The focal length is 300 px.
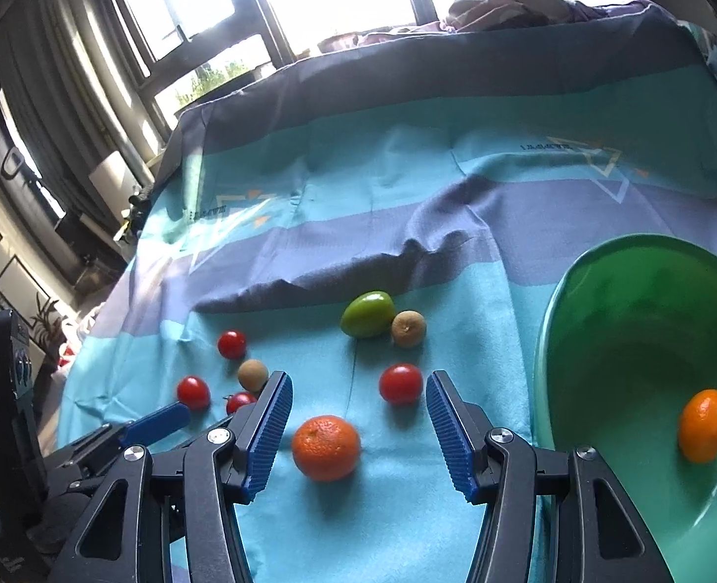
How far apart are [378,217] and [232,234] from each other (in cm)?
23.9

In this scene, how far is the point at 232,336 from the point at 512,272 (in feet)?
0.84

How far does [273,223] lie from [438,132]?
0.984ft

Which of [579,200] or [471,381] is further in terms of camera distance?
[579,200]

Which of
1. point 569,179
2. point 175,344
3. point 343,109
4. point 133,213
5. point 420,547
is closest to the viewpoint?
point 420,547

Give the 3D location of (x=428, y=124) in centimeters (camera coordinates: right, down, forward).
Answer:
(11.4, -27.7, 44.0)

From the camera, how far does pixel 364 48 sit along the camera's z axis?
43.9 cm

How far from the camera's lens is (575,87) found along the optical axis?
342 millimetres

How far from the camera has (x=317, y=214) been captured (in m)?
0.40

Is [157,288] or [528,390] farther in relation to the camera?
[157,288]

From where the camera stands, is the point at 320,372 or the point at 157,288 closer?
the point at 320,372

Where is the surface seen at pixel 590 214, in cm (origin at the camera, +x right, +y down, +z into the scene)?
(24.9, -8.4, 24.9)

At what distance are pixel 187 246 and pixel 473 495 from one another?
548 mm

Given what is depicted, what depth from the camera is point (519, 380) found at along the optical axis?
145 mm

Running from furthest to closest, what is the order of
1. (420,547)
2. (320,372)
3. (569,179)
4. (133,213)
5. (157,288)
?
(133,213) > (157,288) > (569,179) > (320,372) > (420,547)

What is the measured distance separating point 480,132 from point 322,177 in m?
0.27

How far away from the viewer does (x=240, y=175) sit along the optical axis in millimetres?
526

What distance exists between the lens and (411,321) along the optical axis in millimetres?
213

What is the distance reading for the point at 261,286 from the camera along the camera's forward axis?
11.01 inches

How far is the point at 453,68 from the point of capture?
0.41m

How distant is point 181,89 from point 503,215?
146.1cm

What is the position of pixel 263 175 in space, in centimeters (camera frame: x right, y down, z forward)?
(-17.4, -21.3, 51.4)

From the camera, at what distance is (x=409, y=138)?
1.438 feet
